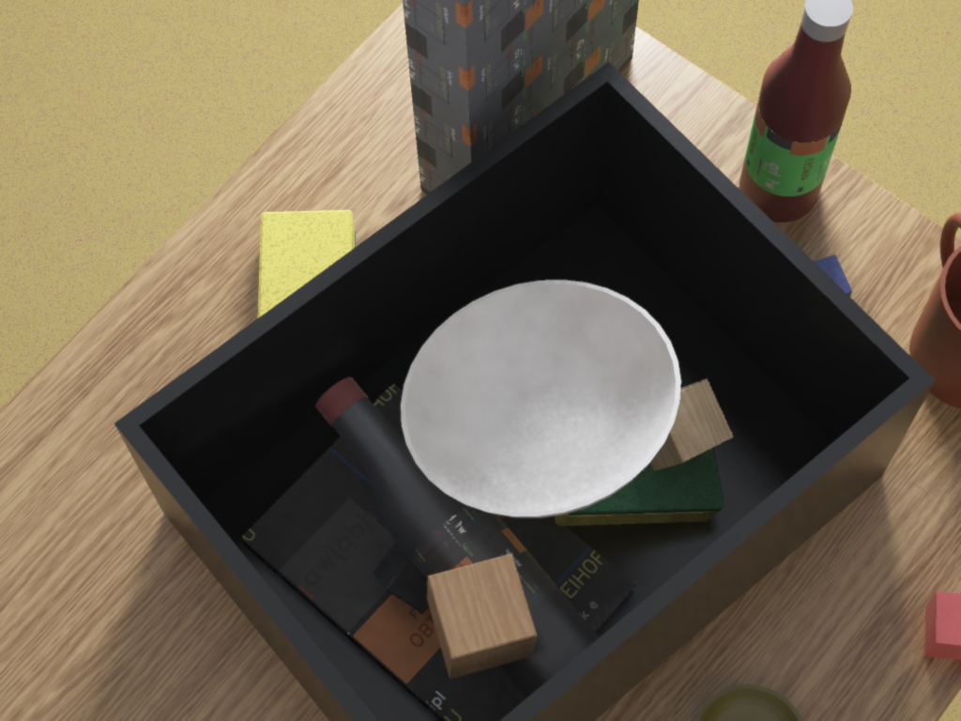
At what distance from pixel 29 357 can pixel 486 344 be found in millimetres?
1166

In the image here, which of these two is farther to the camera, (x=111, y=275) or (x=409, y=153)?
(x=111, y=275)

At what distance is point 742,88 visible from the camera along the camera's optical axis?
91.70 inches

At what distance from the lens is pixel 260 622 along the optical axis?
112.8cm

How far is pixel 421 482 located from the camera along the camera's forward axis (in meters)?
1.111

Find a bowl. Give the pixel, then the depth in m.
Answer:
(541, 398), 1.158 m

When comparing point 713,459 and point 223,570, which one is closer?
point 223,570

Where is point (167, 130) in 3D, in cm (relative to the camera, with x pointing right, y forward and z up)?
(-40.8, 231.9, 29.9)

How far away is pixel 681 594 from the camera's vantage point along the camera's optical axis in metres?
1.036

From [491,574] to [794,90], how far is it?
1.276 feet

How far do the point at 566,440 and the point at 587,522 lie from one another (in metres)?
0.080

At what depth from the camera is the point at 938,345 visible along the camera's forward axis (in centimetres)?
121.1

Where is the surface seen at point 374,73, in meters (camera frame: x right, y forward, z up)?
(-0.082, 1.379, 0.222)

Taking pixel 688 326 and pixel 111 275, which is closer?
pixel 688 326

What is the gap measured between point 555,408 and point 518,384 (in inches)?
1.27

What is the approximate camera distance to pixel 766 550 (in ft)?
3.707

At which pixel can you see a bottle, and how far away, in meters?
[799, 115], 1.189 meters

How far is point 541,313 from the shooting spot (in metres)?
1.167

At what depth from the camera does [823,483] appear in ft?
3.567
